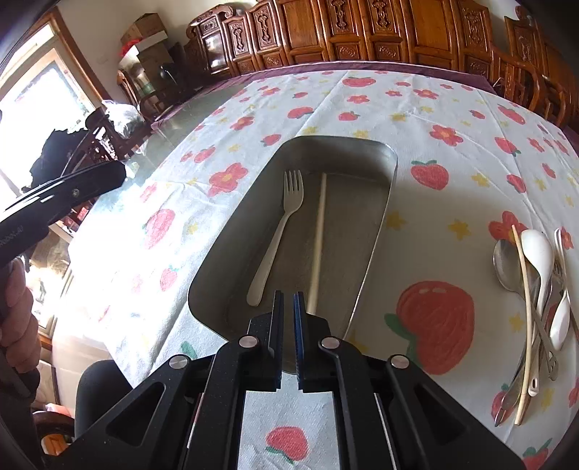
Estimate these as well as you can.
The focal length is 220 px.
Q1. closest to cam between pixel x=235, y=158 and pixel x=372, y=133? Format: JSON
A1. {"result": "pixel x=372, y=133"}

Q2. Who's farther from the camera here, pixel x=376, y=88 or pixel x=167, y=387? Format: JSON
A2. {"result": "pixel x=376, y=88"}

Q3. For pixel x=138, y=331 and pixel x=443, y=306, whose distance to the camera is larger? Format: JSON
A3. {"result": "pixel x=138, y=331"}

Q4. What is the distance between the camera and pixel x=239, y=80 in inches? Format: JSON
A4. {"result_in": 43.0}

